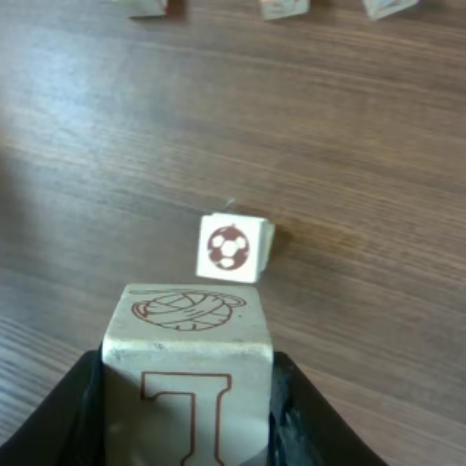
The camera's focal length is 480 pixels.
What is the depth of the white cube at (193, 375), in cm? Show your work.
Real size ≈ 2.9 cm
Edge pixels: (104, 375), (270, 375)
Apparent size = 270 - 104 = 166 px
Depth = focal length × real size / apparent size = 480 × 2.9 / 166 = 8.4 cm
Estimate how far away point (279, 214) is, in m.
0.317
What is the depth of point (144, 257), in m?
0.336
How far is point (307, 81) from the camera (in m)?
0.317
